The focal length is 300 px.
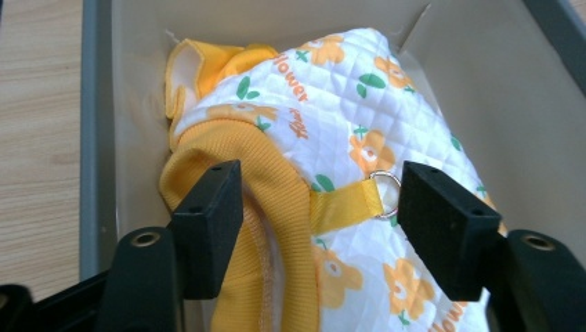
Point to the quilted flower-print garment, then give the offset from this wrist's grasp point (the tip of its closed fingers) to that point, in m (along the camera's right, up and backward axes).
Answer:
(360, 132), offset (0.028, 0.027, -0.055)

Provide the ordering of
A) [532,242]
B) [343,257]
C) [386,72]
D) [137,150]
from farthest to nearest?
1. [386,72]
2. [343,257]
3. [137,150]
4. [532,242]

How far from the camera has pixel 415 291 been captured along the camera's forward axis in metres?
0.144

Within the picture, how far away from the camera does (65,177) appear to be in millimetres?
161

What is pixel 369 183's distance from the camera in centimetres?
16.2

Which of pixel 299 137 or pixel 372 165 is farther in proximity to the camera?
pixel 372 165

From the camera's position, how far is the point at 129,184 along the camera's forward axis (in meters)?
0.102

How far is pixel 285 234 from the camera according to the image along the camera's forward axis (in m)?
0.120

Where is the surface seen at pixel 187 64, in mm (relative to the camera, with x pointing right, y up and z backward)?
(-58, 56, -165)

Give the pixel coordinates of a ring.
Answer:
[386,188]

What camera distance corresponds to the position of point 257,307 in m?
0.127

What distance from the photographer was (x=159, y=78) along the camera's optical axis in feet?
0.518

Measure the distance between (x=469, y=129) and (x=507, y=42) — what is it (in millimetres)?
53

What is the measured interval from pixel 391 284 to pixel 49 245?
0.559 ft

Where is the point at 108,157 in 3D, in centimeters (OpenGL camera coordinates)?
(-5.8, 0.3, -9.3)

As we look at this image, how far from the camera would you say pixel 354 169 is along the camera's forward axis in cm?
15.9

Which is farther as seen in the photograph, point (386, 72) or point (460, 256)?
point (386, 72)

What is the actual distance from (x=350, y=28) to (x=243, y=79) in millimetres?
89

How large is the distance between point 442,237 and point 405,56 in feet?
0.593
